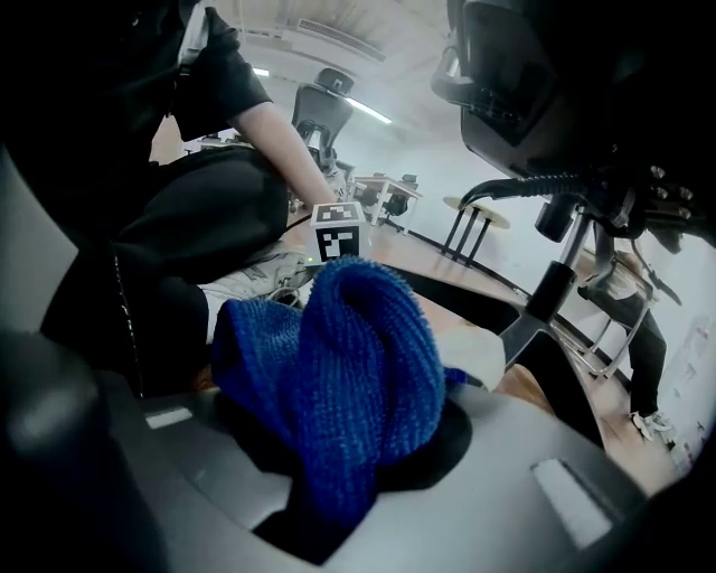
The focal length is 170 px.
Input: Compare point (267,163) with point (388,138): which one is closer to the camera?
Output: Point (267,163) is nearer.
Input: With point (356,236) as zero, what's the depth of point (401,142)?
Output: Point (401,142) is 2.913 metres farther back.
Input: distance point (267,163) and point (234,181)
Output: Approximately 0.081 metres.
